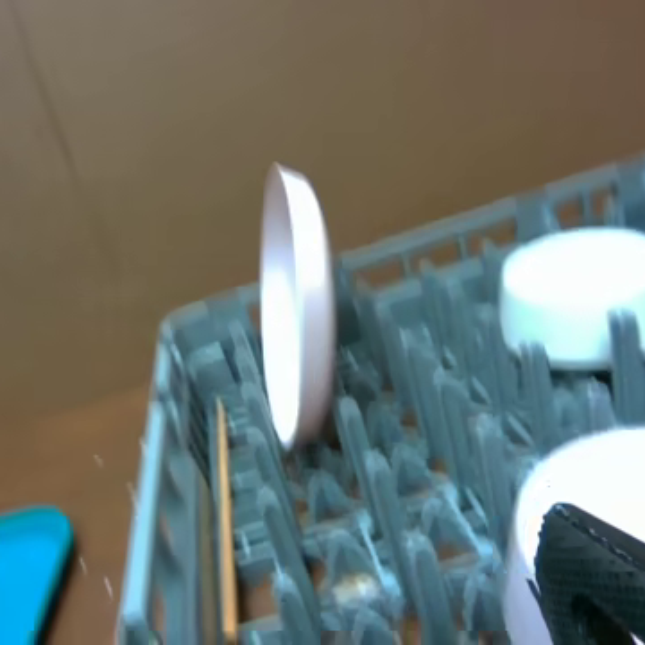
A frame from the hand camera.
the dish rack located at (373, 484) less than 20 inches from the end effector fingertips -> yes
Please find the distance between the thin wooden stick located at (230, 599) and the gripper's fingertips. -> roughly 9.5 inches
